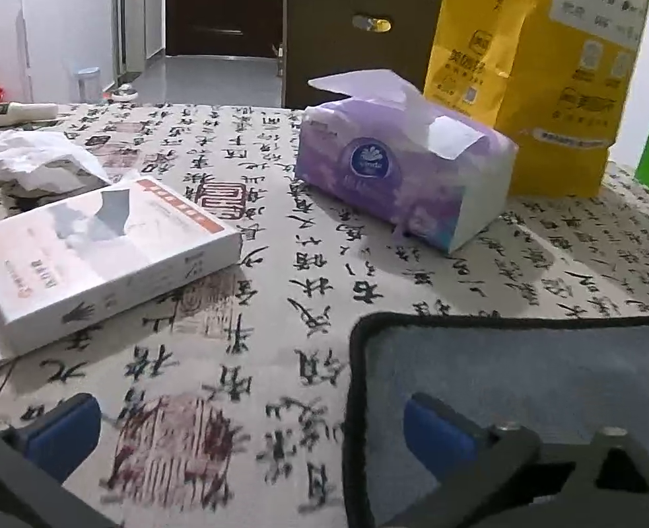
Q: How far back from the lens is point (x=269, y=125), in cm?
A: 47.7 centimeters
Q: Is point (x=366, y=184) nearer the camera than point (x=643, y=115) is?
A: yes
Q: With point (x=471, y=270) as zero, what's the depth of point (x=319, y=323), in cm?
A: -6.0 centimeters
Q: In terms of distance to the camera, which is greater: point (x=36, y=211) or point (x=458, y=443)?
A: point (x=36, y=211)
